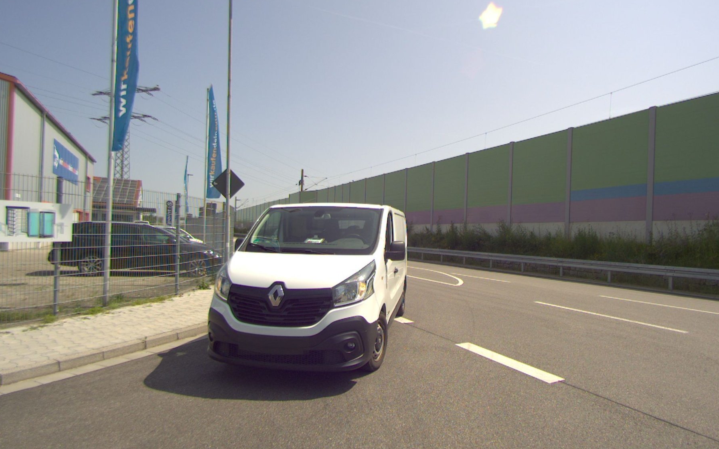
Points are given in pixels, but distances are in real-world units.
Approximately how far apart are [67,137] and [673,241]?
36.3m

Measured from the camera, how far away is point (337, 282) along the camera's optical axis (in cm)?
412

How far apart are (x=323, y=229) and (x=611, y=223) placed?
16.3 m

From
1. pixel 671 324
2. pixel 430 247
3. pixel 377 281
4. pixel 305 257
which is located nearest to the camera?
pixel 377 281

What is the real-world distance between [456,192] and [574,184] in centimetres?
872

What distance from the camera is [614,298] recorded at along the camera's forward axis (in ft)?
30.0

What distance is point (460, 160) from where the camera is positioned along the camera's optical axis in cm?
2699

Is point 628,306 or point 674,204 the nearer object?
point 628,306

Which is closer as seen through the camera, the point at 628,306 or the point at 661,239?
the point at 628,306

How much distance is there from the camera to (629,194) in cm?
1702

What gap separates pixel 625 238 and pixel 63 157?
111 feet

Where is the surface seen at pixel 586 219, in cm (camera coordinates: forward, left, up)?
(1878, -1085, 23)

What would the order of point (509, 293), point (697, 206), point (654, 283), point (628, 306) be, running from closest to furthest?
point (628, 306), point (509, 293), point (654, 283), point (697, 206)

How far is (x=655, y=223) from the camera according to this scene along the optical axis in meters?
16.1

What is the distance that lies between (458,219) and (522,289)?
1511 cm

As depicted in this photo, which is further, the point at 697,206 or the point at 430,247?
the point at 430,247

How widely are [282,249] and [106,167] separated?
14.7 feet

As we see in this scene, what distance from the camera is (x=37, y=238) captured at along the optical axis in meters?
5.80

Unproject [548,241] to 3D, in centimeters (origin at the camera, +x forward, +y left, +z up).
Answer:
(1939, -937, -84)

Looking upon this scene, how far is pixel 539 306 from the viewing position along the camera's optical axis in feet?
26.5

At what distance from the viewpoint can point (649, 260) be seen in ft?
49.4

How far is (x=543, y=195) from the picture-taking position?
20887 millimetres

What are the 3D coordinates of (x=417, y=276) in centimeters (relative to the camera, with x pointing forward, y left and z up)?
(1319, -194, -168)
